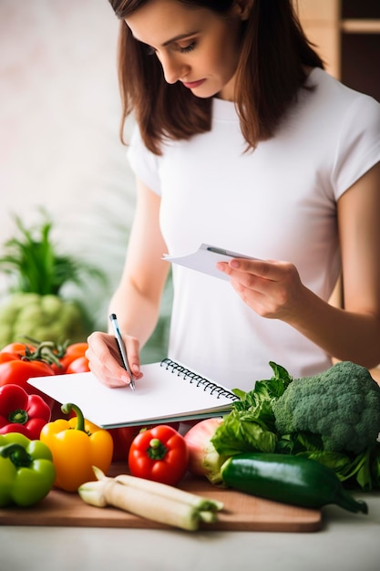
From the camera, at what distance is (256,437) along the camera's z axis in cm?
122

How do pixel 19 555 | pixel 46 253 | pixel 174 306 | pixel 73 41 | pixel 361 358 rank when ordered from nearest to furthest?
pixel 19 555 → pixel 361 358 → pixel 174 306 → pixel 46 253 → pixel 73 41

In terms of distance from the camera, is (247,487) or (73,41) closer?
(247,487)

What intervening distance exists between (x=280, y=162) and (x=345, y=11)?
73.4 inches

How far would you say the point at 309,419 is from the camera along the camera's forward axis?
1193 millimetres

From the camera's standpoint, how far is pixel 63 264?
3.48m

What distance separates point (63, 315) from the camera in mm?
3268

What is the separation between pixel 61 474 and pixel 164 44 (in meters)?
0.87

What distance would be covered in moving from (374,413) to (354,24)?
2.51 metres

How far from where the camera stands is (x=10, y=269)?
11.5 feet

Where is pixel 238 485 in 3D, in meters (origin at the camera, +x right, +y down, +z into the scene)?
(0.08, 0.31, 1.17)

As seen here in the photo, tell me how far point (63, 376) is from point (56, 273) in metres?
1.98

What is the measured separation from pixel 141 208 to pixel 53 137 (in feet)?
7.01

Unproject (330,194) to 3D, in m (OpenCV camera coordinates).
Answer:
(0.33, -0.21, 1.76)

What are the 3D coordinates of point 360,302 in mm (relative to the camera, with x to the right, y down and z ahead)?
(386, 38, 1707)

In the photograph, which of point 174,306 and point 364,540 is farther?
point 174,306

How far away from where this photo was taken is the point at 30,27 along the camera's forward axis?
13.2ft

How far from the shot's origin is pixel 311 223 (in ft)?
5.84

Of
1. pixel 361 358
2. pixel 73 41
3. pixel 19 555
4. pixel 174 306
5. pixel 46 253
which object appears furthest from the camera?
pixel 73 41

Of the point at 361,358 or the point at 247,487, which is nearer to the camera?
the point at 247,487

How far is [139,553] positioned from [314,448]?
35cm

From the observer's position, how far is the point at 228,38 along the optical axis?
5.43 feet

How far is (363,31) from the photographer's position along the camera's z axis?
330 cm
